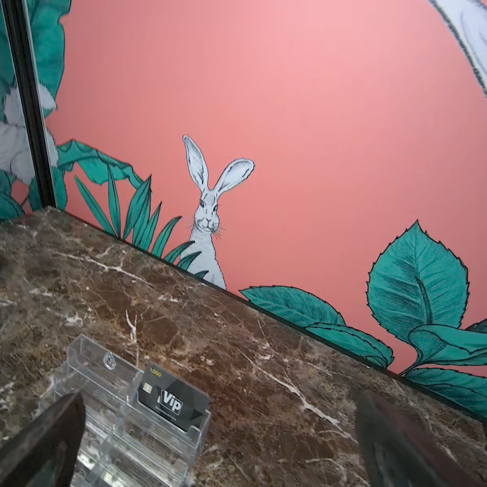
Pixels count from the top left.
How far to the left or right of where the gripper is pointing is the black credit card in cm? Number only. Use signs: + is right.
-4.7
how far forward along the gripper's axis is the black credit card relative to the finger tips
Give it in cm. Number only.
15.1
